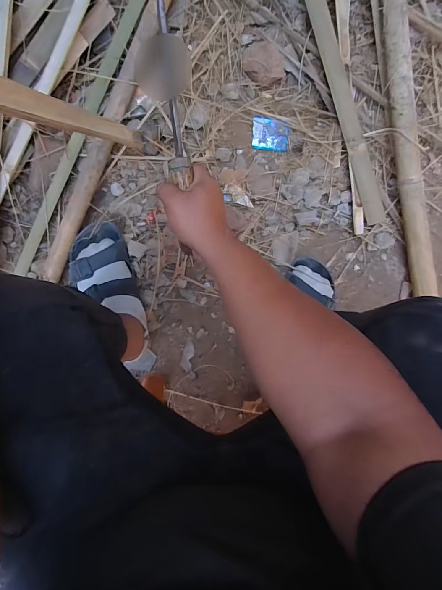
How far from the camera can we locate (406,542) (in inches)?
7.94

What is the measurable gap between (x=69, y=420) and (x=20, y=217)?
49.3cm

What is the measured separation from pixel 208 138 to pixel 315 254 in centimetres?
32.3

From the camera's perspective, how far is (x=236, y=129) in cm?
62.4

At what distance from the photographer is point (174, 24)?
55.2cm

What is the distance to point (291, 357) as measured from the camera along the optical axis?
296 millimetres

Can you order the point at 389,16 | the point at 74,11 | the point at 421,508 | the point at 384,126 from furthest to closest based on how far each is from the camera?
the point at 384,126, the point at 389,16, the point at 74,11, the point at 421,508

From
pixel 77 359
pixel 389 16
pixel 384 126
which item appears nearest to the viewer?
pixel 77 359

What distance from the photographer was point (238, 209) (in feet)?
2.10

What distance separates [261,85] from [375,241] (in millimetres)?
389

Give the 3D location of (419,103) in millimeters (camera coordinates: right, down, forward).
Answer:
(395, -387, 638)

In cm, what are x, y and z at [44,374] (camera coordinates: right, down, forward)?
(-13.8, 6.0, 25.4)

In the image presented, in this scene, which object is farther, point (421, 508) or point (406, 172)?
point (406, 172)

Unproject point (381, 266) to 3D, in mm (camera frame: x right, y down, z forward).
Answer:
(332, -66, 698)

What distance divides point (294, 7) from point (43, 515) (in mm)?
812

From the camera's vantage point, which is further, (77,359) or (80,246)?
(80,246)

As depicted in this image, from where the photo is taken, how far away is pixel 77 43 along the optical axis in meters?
0.49

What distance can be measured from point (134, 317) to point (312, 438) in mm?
384

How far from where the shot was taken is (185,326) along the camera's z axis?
0.69 metres

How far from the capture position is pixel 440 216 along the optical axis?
0.69m

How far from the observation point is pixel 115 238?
61.1 centimetres

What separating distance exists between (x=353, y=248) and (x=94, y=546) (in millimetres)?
631

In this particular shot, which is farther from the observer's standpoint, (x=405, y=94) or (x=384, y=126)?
(x=384, y=126)
